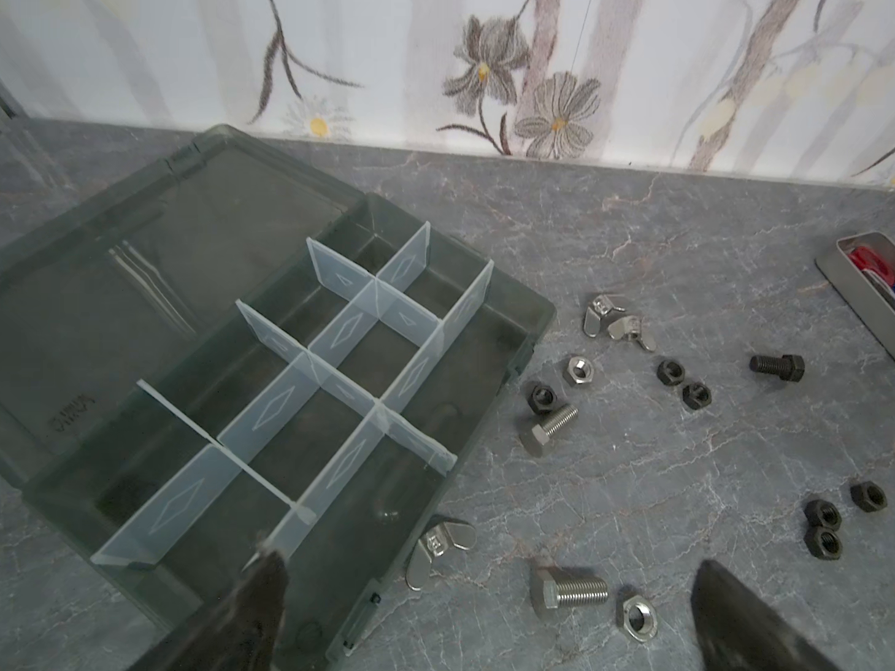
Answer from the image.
After a horizontal flip of this photo, the screws @ (568, 591) would be on which side of the gripper: right or left? -> Left.
Someone who gets it right says the screws @ (568, 591) is on which side of the gripper in the camera view, left or right? -> Right.
If the picture were reflected across its vertical centre line, is the lid @ (138, 266) then to the left or right of the nuts @ (697, 397)? -> Right.
